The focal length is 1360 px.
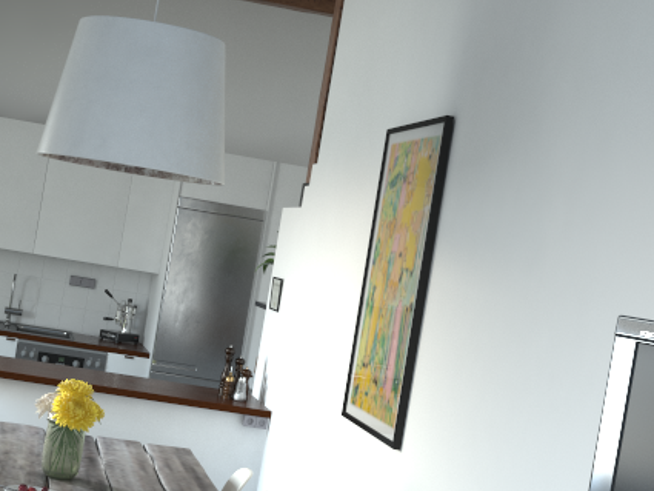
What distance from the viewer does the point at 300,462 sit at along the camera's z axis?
6291mm

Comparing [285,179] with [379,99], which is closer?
[379,99]

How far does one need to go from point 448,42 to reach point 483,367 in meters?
1.45

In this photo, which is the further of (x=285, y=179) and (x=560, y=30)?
(x=285, y=179)

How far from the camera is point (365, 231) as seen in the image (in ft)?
19.1

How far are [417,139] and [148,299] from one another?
5.23m

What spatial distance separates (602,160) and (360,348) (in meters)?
2.10

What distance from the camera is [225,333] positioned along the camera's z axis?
939 centimetres

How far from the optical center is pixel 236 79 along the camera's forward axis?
1015 centimetres

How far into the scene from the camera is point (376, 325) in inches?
209

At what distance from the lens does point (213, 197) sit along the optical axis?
938 cm

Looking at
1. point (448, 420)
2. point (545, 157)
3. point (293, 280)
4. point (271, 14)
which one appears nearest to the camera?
point (545, 157)

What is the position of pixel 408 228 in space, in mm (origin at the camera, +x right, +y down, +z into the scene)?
(296, -62, 5081)

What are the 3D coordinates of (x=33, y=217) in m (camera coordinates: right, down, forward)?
(-2.05, -0.19, 9.40)

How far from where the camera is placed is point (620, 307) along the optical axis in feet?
10.8

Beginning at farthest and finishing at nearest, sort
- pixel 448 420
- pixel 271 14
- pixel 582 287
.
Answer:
pixel 271 14 → pixel 448 420 → pixel 582 287

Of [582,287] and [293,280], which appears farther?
[293,280]

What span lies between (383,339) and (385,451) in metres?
0.43

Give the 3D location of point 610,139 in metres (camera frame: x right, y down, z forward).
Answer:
(0.71, -0.27, 3.53)

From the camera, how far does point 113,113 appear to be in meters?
4.65

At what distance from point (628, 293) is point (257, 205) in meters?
6.29

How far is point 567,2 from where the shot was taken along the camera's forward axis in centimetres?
398

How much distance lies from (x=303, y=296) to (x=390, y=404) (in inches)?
76.4
